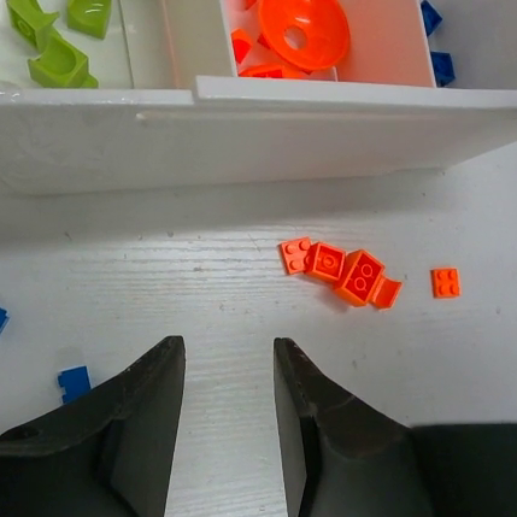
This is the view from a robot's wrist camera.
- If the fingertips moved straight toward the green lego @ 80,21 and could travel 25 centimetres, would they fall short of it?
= No.
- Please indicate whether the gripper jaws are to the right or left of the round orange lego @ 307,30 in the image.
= left
